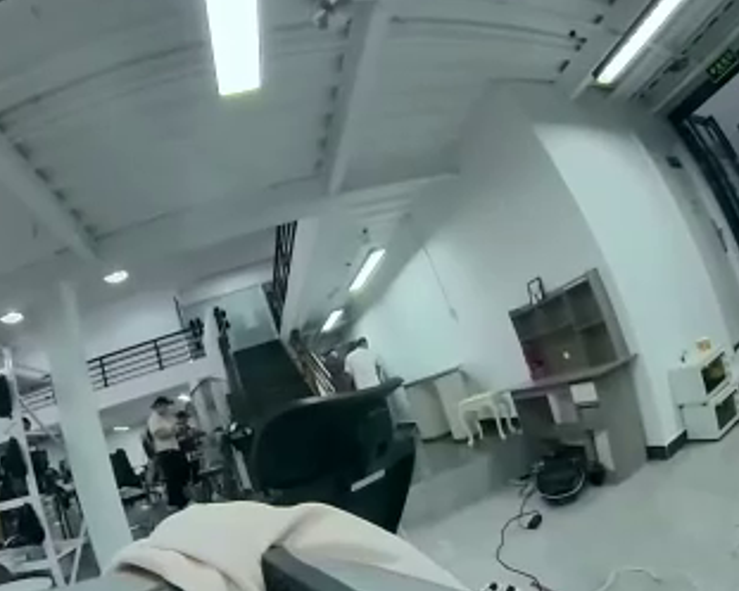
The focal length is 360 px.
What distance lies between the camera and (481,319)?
12.311ft

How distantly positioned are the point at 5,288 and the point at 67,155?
60.46 inches

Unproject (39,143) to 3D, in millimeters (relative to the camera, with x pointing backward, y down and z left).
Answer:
(-1497, -1009, 1792)

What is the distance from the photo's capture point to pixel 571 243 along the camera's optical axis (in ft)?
8.774

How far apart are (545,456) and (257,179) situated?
10.378 ft

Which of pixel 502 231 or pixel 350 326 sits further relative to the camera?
pixel 350 326

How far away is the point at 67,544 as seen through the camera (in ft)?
4.720

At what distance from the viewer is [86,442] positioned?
188.7 cm

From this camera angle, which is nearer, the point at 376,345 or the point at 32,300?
the point at 32,300

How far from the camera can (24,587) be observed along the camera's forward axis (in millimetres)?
674

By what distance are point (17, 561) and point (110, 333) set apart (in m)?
3.671

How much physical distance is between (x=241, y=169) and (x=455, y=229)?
7.096ft

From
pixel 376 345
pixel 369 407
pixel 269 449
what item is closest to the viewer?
pixel 269 449

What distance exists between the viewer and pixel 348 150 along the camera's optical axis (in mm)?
2734

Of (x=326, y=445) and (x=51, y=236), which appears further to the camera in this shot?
(x=51, y=236)

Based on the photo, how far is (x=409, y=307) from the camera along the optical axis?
4952mm

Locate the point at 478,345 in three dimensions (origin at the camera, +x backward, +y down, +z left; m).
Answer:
(-3.862, 0.495, -1.158)

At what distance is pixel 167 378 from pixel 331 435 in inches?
170.98

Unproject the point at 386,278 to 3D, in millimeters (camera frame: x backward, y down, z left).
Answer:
(-5224, -236, -236)

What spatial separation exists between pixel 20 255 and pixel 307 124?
253.2 cm

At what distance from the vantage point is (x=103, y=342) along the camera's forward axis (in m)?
4.103

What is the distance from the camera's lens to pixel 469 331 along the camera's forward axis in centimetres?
396.8

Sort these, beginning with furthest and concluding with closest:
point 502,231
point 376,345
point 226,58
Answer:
point 376,345 > point 502,231 > point 226,58
